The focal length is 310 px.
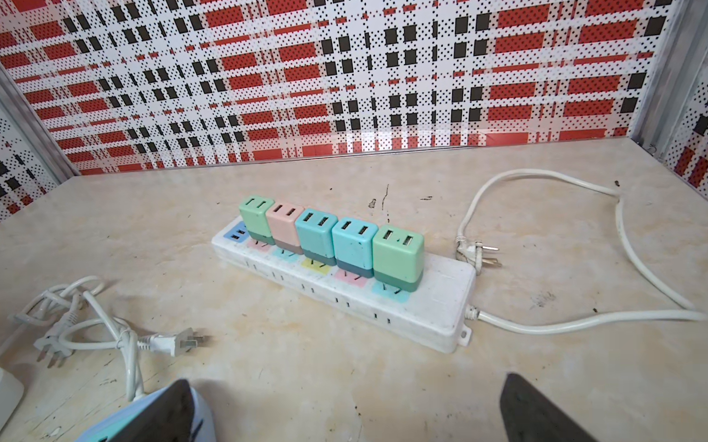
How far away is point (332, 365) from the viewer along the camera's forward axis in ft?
0.880

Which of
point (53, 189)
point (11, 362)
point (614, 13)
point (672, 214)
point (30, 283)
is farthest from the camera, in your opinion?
point (53, 189)

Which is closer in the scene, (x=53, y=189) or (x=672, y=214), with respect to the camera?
(x=672, y=214)

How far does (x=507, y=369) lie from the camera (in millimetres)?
249

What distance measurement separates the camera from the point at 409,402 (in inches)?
9.35

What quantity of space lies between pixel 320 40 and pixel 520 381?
22.31 inches

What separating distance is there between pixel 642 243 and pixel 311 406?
358mm

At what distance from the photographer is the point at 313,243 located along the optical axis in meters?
0.308

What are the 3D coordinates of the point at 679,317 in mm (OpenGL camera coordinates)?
(263, -73, -264)

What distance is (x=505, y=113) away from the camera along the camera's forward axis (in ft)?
1.836

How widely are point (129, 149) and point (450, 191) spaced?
2.374 ft

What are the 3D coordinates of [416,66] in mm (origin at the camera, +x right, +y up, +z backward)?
(106, 250, -544)

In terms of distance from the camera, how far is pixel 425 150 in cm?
61.4

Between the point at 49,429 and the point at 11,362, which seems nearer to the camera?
the point at 49,429

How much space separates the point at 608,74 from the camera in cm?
50.2

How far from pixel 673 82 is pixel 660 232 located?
27.9cm

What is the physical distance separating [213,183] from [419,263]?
0.456 meters

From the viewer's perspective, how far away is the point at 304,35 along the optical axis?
1.756 ft

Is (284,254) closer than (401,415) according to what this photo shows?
No

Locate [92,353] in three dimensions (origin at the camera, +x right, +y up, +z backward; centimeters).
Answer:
(-27.2, -12.8, -30.9)

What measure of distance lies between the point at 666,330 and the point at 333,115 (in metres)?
0.536

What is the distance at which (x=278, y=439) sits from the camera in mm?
228

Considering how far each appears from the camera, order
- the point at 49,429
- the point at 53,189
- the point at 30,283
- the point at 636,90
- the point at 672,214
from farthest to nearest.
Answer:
the point at 53,189
the point at 636,90
the point at 30,283
the point at 672,214
the point at 49,429
